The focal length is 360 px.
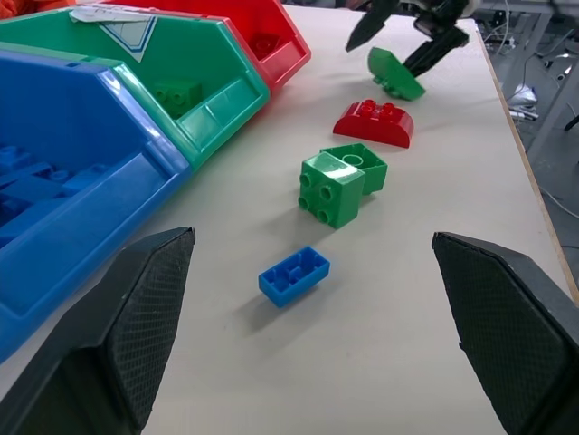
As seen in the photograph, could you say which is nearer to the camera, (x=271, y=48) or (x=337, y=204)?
(x=337, y=204)

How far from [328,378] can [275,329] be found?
0.031m

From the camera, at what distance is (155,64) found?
0.293 m

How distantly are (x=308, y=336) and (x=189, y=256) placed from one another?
0.079m

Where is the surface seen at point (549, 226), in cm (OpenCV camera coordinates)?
(15.9, 0.4, 21.4)

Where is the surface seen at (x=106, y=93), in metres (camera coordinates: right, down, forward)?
(-0.088, -0.061, 0.171)

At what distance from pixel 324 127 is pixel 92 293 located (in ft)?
0.878

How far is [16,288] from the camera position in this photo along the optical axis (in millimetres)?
125

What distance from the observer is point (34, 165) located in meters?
0.216

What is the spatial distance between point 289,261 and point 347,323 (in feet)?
0.127

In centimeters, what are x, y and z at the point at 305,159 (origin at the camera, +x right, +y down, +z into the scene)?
(1.2, -4.5, 26.7)

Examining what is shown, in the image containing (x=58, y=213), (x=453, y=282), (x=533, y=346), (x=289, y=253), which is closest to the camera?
(x=533, y=346)

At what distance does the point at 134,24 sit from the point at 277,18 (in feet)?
0.436

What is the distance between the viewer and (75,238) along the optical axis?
143 mm

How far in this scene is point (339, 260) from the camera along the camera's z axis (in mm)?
190

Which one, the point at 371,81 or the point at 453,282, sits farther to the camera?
the point at 371,81

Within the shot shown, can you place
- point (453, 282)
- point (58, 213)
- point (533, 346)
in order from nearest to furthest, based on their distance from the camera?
point (533, 346), point (453, 282), point (58, 213)

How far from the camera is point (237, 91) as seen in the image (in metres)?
0.255

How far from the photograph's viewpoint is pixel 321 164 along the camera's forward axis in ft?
0.671

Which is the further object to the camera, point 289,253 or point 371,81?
point 371,81

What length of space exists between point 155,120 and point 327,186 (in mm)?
97

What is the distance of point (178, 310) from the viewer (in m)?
0.088

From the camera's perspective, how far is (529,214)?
22.2cm
